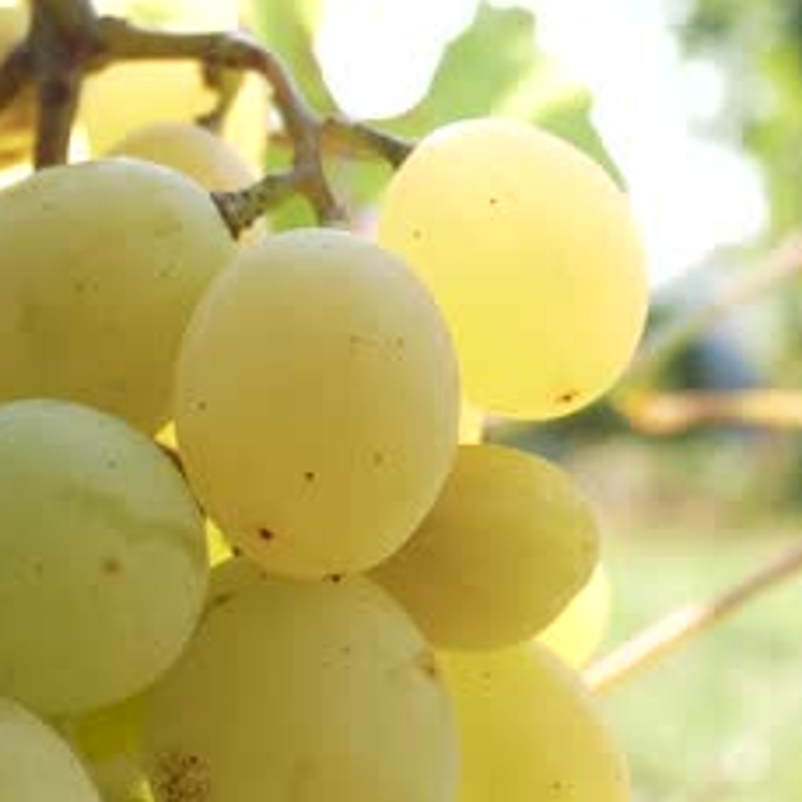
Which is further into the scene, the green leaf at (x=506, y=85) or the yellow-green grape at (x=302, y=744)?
green leaf
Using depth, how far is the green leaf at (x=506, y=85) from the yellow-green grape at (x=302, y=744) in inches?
2.7
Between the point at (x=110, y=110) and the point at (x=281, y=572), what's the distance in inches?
2.1
